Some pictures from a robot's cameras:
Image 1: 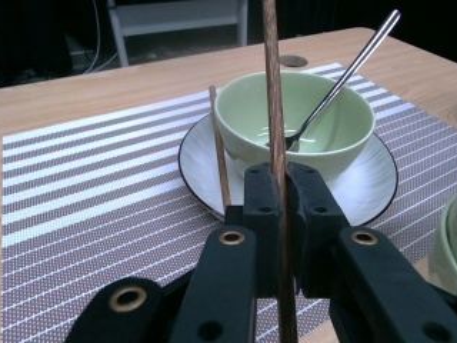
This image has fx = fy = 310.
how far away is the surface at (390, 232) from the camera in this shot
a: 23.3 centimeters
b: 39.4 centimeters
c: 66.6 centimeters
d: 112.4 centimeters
a
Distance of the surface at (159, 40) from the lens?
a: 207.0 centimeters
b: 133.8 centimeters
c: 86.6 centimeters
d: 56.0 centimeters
a
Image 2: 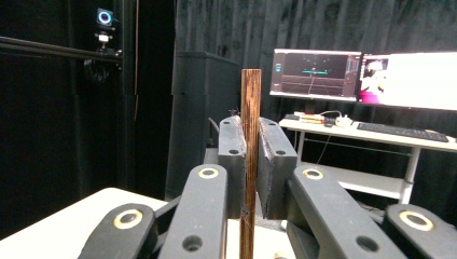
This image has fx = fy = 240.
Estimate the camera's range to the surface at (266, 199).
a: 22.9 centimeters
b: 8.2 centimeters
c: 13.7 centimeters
b
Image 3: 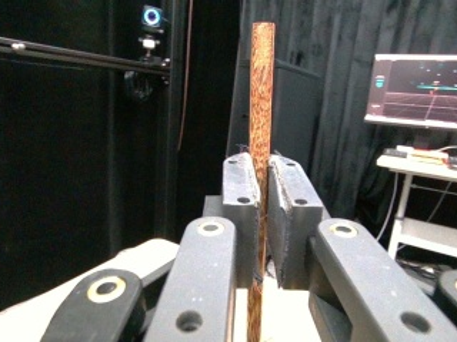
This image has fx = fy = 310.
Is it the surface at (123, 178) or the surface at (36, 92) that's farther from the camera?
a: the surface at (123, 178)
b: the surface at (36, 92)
a
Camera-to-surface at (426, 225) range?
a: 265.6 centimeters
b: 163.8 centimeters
b
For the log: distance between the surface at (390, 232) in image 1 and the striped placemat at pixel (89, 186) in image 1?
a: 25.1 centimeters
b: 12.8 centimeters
a
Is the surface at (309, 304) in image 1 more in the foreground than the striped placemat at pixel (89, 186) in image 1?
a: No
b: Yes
b
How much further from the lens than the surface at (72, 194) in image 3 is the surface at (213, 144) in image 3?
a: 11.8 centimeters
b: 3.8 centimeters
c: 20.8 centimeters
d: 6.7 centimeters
c
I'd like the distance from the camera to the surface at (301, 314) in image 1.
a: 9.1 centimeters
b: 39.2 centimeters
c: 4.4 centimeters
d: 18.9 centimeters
d
